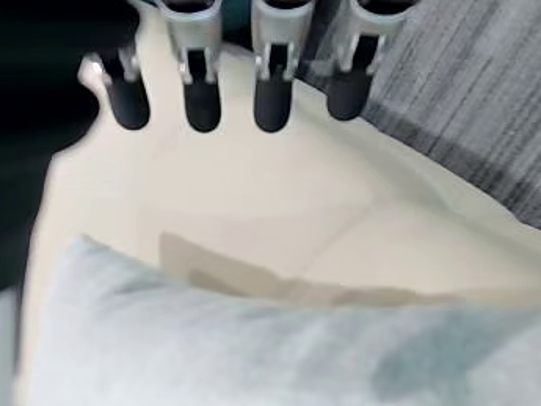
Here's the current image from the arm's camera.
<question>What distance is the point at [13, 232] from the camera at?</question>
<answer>61mm</answer>
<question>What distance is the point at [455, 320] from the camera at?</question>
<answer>181mm</answer>
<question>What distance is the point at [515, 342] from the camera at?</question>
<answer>169mm</answer>
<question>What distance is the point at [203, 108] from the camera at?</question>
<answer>177mm</answer>
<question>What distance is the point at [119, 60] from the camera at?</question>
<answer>152mm</answer>
